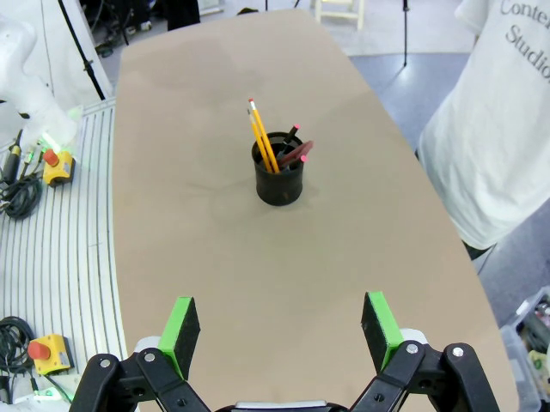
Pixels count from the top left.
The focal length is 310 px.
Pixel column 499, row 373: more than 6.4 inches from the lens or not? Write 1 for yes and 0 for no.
1
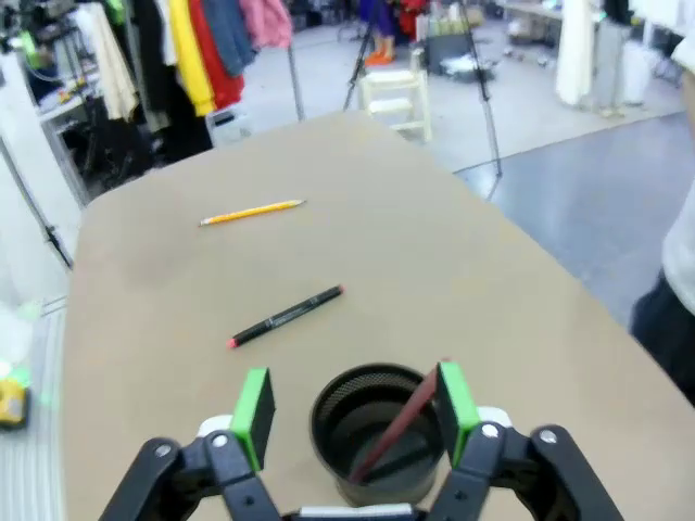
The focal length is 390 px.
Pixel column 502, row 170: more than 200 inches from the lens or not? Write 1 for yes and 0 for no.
0
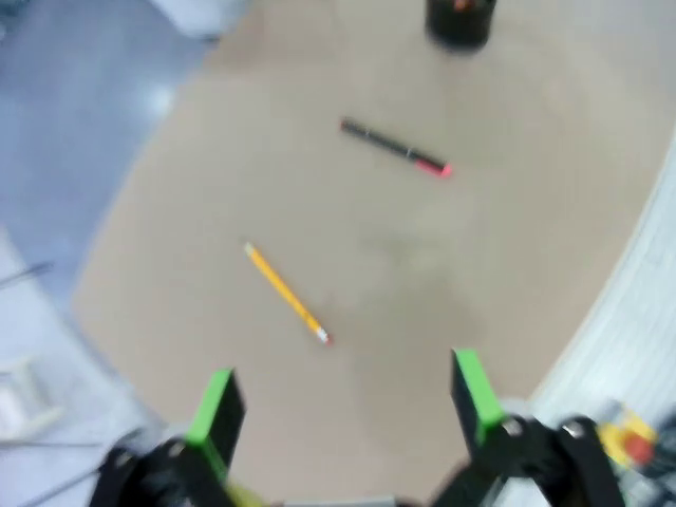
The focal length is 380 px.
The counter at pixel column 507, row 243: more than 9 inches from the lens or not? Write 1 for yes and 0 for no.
1
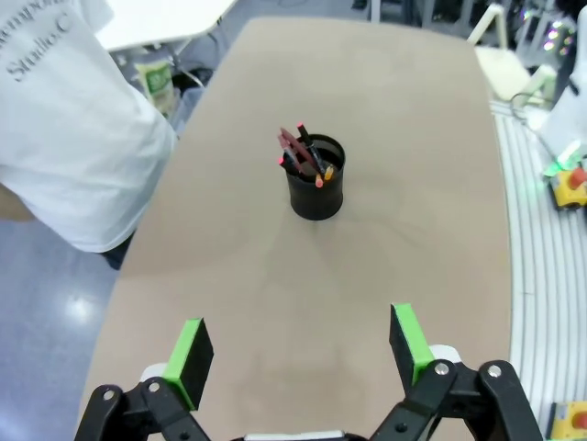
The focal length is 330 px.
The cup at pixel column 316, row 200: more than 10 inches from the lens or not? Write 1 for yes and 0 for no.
1
